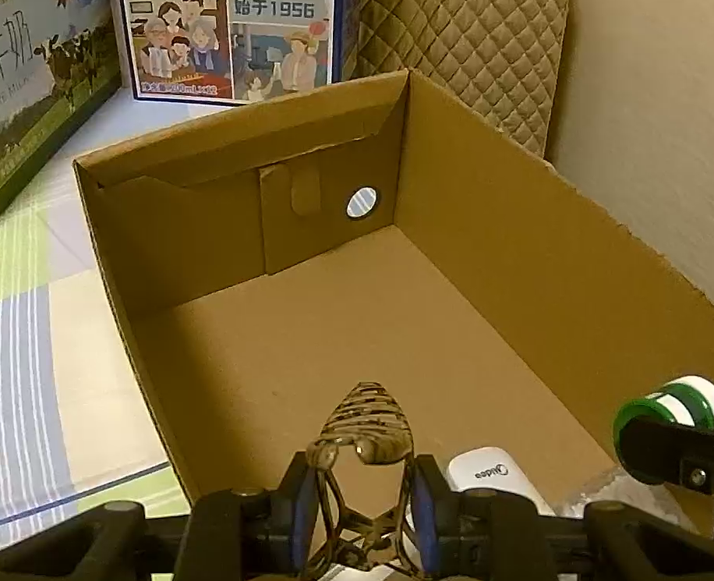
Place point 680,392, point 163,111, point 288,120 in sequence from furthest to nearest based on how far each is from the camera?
point 163,111 > point 288,120 > point 680,392

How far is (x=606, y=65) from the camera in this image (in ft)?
2.568

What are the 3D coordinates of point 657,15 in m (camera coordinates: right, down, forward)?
(0.412, -0.387, 0.666)

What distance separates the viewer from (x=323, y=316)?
378mm

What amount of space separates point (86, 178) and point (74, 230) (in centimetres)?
17.5

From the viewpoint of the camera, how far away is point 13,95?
423 millimetres

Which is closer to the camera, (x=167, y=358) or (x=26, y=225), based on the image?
(x=167, y=358)

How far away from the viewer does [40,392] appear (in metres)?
0.326

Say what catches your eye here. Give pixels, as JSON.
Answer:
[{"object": "white remote", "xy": [489, 475]}]

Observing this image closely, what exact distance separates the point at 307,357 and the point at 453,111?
172 millimetres

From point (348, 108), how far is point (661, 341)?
221 mm

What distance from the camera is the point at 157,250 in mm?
338

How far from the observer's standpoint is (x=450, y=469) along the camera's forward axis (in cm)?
28.1

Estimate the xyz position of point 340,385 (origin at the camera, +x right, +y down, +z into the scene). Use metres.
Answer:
(-0.010, 0.056, 0.342)

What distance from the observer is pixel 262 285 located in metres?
0.393

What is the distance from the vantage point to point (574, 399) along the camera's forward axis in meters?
0.325

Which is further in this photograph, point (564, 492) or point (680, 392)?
point (564, 492)

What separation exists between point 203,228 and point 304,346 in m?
0.096
